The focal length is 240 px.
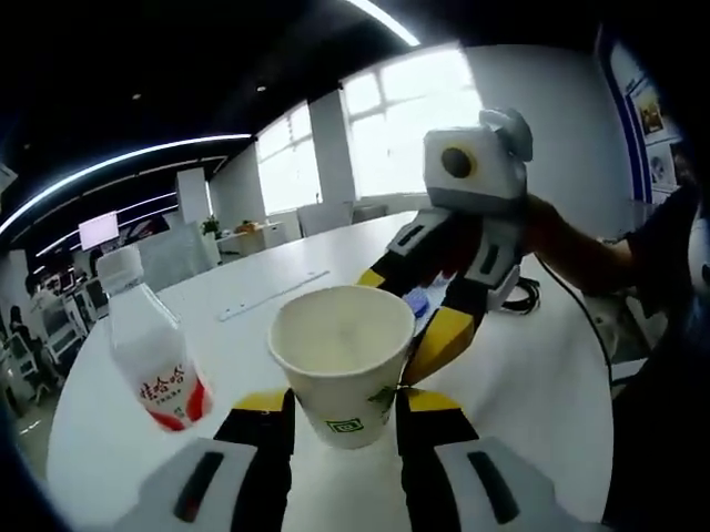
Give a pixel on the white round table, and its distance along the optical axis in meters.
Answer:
(534, 367), 0.178 meters

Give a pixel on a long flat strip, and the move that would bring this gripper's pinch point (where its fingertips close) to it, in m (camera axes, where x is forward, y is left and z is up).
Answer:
(273,297), offset (0.343, 0.160, 0.016)

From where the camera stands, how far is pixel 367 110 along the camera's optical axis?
2330 mm

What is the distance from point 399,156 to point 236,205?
4.335 m

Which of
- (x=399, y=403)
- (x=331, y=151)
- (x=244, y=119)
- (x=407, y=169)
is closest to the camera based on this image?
(x=399, y=403)

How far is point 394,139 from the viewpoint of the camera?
2290 mm

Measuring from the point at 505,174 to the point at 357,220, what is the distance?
2449 mm

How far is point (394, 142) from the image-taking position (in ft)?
7.564

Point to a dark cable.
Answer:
(534, 295)

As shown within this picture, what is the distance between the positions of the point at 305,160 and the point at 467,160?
3775 millimetres

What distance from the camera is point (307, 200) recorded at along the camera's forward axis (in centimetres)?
359.9

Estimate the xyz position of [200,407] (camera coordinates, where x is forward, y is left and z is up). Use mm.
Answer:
(111, 97, -80)

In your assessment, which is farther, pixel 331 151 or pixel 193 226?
pixel 331 151

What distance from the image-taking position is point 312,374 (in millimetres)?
79

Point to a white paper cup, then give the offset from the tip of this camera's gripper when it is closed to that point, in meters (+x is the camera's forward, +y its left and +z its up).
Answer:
[342,360], offset (0.006, 0.003, 0.005)

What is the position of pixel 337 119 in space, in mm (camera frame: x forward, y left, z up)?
(2598, 191, 2155)

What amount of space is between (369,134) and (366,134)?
0.052 metres

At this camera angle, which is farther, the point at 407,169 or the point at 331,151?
the point at 331,151

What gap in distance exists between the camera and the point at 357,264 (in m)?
0.605

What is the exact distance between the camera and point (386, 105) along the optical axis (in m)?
2.149

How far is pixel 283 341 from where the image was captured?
0.356 feet

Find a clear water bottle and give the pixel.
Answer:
[149, 360]
